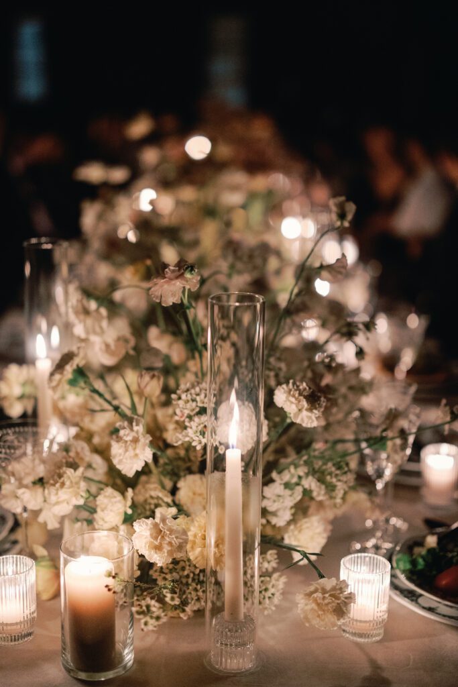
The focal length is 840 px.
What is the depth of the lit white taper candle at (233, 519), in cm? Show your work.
Edges: (233, 389), (233, 620)
Real span ≈ 29.0 cm
Span in pixels = 620 - 389 = 231 px
Depth = focal length · real span / span in pixels = 840 · 29.0 / 231 = 105.5 cm
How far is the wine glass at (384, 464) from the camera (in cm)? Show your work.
Edges: (388, 380), (383, 555)
Real span ≈ 29.7 cm
Span in pixels = √((388 - 383)² + (555 - 380)²) = 175 px
Depth = focal length · real span / span in pixels = 840 · 29.7 / 175 = 142.6 cm
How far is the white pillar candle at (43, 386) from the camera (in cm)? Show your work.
Edges: (42, 335), (44, 437)
Real span ≈ 17.8 cm
Span in pixels = √((44 - 42)² + (437 - 335)²) = 102 px
Depth = focal length · real span / span in pixels = 840 · 17.8 / 102 = 146.6 cm
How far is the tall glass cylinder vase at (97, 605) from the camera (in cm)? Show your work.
Edges: (97, 530), (97, 681)
Real span ≈ 18.8 cm
Span in pixels = 681 - 530 = 151 px
Depth = focal length · real span / span in pixels = 840 · 18.8 / 151 = 104.6 cm
